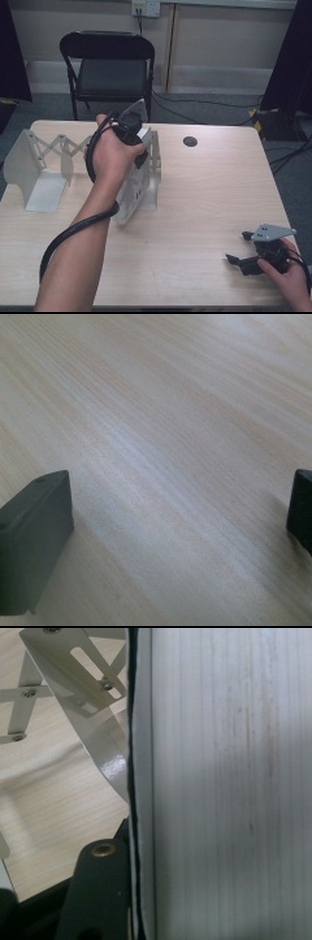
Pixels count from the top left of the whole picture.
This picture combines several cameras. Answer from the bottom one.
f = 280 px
The depth of point (8, 866) is 299mm.
The z-distance from the camera to point (75, 822) is 291mm.
From the camera's viewpoint, the farther of point (309, 792) and point (26, 884) is point (26, 884).
The photo places point (242, 778) at a depth of 57mm.
Comparing point (173, 918) and point (38, 646), the more distant object is point (38, 646).
